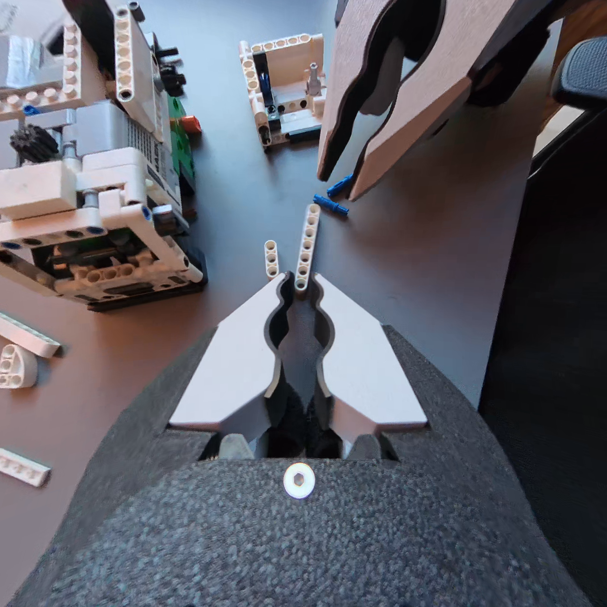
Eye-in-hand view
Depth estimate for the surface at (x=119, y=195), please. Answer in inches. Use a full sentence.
Relative to the camera, the surface at (x=119, y=195) sits at a depth of 3.9 inches.

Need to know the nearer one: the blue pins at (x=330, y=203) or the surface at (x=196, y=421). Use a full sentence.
Of the blue pins at (x=330, y=203) and the surface at (x=196, y=421), the lower depth value goes to the surface at (x=196, y=421).

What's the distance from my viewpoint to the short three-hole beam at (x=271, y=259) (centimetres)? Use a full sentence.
The distance from the camera to the short three-hole beam at (x=271, y=259) is 15.4 centimetres.

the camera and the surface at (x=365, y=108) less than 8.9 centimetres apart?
No

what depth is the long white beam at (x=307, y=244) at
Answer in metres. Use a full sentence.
The camera sees the long white beam at (x=307, y=244) at a depth of 0.154 metres.

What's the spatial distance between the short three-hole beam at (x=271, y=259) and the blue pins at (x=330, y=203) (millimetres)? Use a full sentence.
The distance separating the short three-hole beam at (x=271, y=259) and the blue pins at (x=330, y=203) is roughly 51 millimetres.

